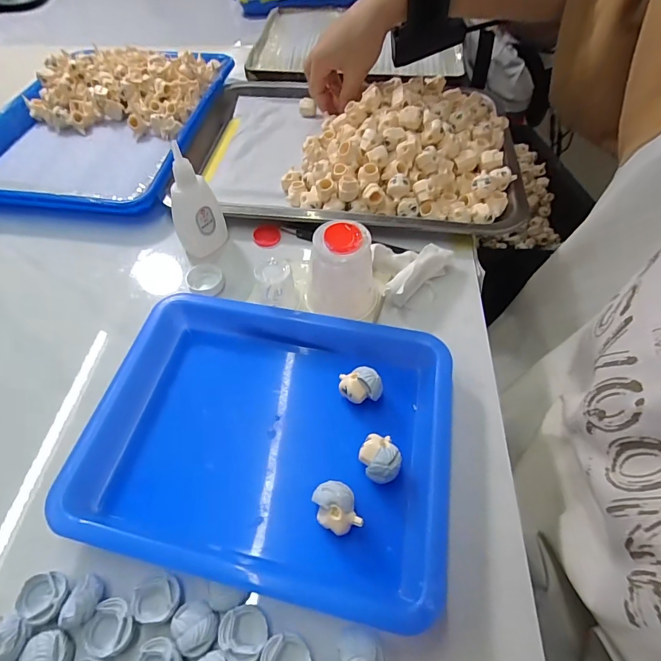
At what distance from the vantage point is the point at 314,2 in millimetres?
679

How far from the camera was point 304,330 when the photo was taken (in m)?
0.289

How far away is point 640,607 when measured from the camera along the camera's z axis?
195 millimetres

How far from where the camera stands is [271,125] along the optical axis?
0.485 meters

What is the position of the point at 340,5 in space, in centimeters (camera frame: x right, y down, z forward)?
(1.2, -53.9, 67.1)

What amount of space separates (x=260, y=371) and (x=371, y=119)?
0.278 m

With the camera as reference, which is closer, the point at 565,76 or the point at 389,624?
the point at 389,624

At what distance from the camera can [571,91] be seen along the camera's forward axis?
15.17 inches

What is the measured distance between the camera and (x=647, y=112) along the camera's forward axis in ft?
1.040

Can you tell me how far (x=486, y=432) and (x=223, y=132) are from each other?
1.439ft

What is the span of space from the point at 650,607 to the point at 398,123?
38.7 cm

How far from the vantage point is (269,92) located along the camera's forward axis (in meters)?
0.511

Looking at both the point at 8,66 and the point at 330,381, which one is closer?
the point at 330,381

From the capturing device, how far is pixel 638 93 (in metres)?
0.320

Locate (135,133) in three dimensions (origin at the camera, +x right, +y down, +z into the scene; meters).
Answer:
(-0.232, -0.232, 0.452)

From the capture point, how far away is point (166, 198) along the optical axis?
0.380 meters

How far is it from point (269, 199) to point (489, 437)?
30.5 cm

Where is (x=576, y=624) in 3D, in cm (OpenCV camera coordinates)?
(15.5, 18.8, 25.7)

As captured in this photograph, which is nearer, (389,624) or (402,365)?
(389,624)

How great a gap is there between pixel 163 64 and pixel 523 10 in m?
0.403

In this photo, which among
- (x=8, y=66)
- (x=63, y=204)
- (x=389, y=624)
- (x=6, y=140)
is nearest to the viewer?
(x=389, y=624)

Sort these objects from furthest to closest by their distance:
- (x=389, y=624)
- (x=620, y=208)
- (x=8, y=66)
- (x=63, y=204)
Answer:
(x=8, y=66) > (x=63, y=204) > (x=620, y=208) > (x=389, y=624)

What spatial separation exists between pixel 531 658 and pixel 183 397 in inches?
9.66
